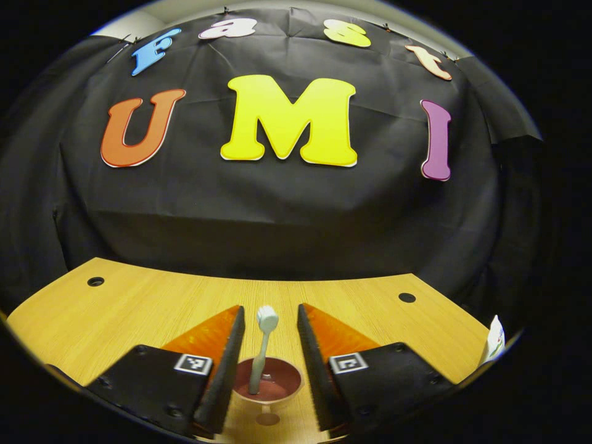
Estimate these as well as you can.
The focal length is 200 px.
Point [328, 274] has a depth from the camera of fifty-two centimetres.
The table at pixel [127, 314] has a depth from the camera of twenty-one centimetres.
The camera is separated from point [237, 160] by forty-two centimetres.
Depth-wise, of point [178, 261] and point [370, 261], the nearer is point [178, 261].
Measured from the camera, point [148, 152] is thirty-seven centimetres away.
